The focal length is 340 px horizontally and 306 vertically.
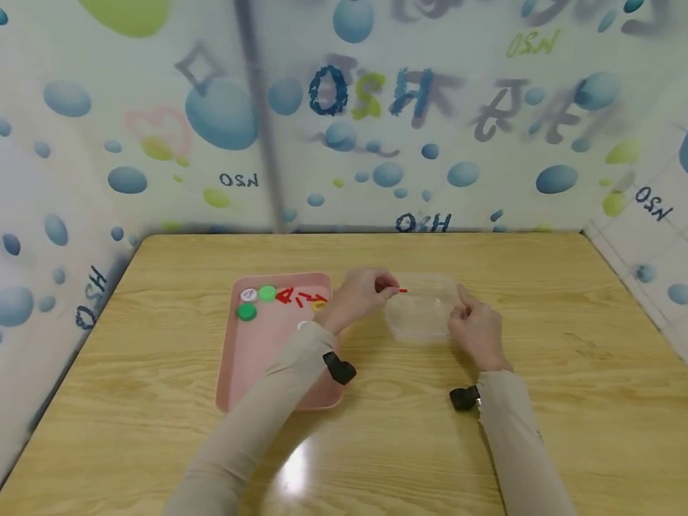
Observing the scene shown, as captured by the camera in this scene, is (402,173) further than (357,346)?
Yes

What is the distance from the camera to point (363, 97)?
1.851 ft

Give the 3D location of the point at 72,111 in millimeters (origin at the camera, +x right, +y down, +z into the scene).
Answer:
(-437, -262, 526)

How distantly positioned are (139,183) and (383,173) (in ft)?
1.590

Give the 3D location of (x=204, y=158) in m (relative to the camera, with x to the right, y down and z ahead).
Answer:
(-0.263, -0.208, 0.625)

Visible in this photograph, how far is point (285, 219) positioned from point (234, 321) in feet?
0.920

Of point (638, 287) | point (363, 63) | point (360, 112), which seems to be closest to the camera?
point (363, 63)

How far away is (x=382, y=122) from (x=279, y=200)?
26.8 cm

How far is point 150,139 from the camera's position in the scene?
1.949ft

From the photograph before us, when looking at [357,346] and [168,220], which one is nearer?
[357,346]

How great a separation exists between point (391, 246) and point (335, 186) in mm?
191

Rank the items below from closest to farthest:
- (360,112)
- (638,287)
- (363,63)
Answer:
(363,63), (360,112), (638,287)

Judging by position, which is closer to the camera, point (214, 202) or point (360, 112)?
point (360, 112)

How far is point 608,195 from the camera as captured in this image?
2.338 feet

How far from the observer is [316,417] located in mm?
496

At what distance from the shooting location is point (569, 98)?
57.6cm

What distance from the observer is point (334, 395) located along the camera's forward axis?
50.9cm

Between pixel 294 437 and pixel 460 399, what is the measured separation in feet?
0.809

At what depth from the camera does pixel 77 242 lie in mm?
582

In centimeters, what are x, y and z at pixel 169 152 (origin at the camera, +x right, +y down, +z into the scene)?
(-32.2, -21.7, 61.4)

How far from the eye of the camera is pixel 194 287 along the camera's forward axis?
26.12 inches

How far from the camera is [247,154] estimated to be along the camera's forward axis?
0.613 m

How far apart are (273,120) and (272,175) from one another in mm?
122
